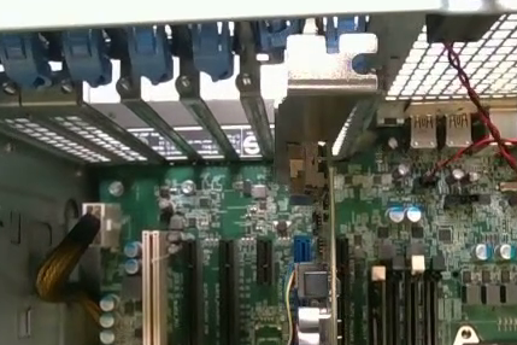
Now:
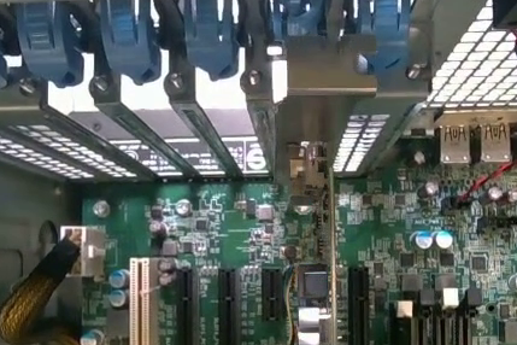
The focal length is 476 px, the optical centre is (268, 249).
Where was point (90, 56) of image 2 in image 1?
[117, 61]
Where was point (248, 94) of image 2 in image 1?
[242, 92]
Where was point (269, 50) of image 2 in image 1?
[258, 56]
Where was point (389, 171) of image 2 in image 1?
[368, 155]
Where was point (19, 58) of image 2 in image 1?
[60, 63]
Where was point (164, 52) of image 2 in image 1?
[175, 59]
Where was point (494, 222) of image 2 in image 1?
[457, 199]
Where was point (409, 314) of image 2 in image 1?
[382, 277]
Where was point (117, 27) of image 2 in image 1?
[140, 40]
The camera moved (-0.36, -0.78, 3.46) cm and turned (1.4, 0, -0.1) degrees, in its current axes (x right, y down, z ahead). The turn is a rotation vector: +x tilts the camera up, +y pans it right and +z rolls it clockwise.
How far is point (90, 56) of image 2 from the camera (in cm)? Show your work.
In image 1: (117, 61)
Lens distortion: small
Corrected for the turn = (117, 61) rotated by (-1.4, 0, 0.1) degrees = (119, 74)
Parallax in x = 119 - 90 = 29 px
Pixels from centre = 119 - 268 = -149 px
Depth = (focal length * move right - pixels from centre * move ahead) / parallax = (476 * (-0.36) - (-149) * 3.46) / 29 = (-171.36 - (-515.54)) / 29 = 344.18 / 29 = 11.9 cm
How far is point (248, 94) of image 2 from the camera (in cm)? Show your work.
In image 1: (242, 92)
Lens distortion: small
Corrected for the turn = (242, 92) rotated by (-1.4, 0, 0.1) degrees = (242, 105)
Parallax in y = 105 - 94 = 11 px
Pixels from centre = 105 - 249 = -144 px
Depth = (focal length * move down - pixels from centre * move ahead) / parallax = (476 * (-0.78) - (-144) * 3.46) / 11 = (-371.28 - (-498.24)) / 11 = 126.96 / 11 = 11.5 cm
